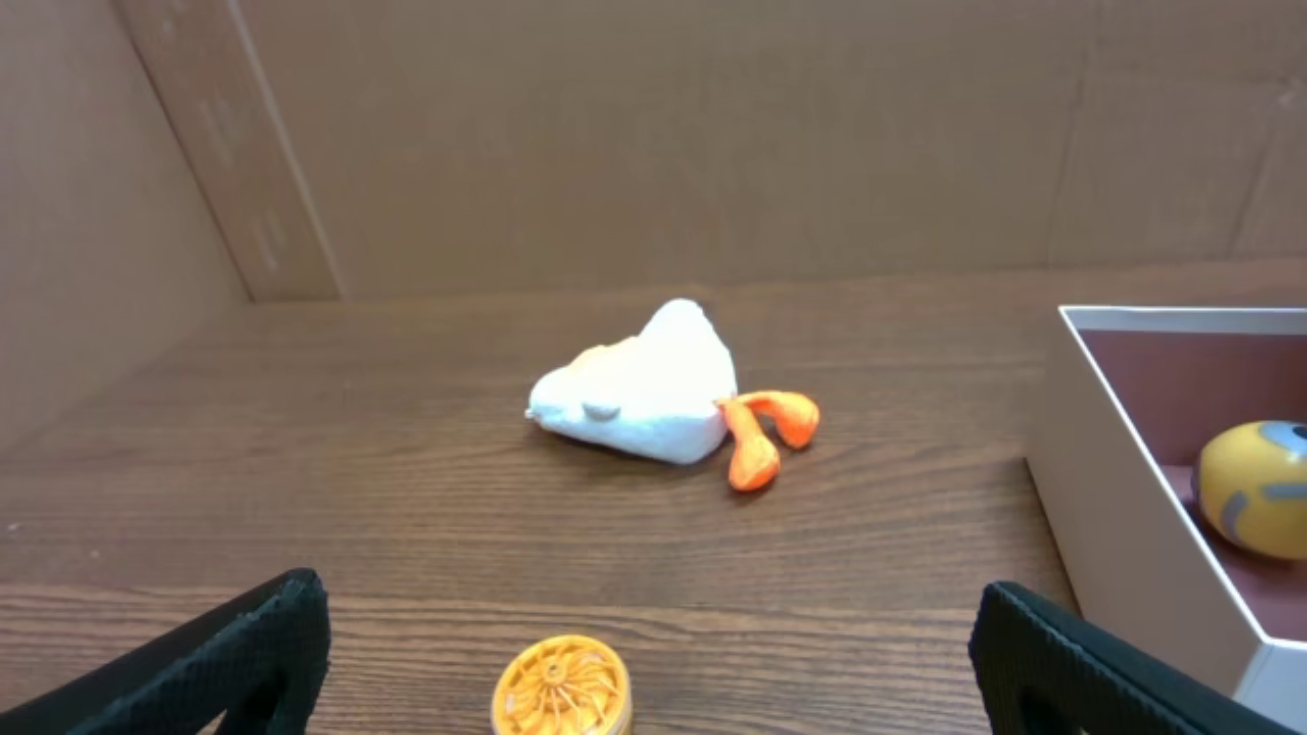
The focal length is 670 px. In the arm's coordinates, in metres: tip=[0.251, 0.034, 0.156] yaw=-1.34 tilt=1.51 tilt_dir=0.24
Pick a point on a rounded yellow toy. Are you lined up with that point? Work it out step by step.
Rounded yellow toy: at (1250, 472)
Where the gripper would land if it went straight down: below the image
Offset right in the image ~ 0.238 m
Offset up in the image ~ 0.151 m
Image right, in the arm's axes = (cos(yaw), sin(yaw)) = (cos(-1.34), sin(-1.34)) = (0.229, -0.973)
Image up, in the arm's axes = (-sin(yaw), cos(yaw)) = (0.973, 0.229)
Move = offset right * image right + offset up * image up = 0.238 * (0.229, -0.973) + 0.151 * (0.973, 0.229) = (0.201, -0.197) m
Goal = tip + move = (0.251, 0.034) + (0.201, -0.197) = (0.452, -0.163) m
Length of the move = sqrt(0.201**2 + (-0.197)**2) = 0.281 m
Lined up (within 0.02 m)? 0.281 >= 0.02, so no
